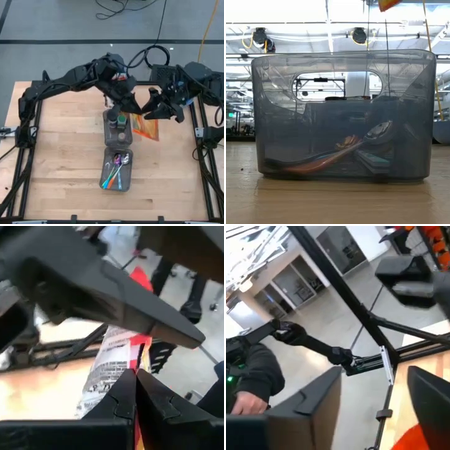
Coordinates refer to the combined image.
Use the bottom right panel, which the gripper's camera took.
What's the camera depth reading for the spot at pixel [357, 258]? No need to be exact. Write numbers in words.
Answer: eighteen feet
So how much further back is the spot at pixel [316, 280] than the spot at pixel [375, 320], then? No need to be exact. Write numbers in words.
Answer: eighteen feet
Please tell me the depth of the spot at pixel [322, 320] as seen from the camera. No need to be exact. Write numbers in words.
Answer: seventeen feet
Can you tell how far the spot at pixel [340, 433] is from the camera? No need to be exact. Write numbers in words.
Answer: seven feet
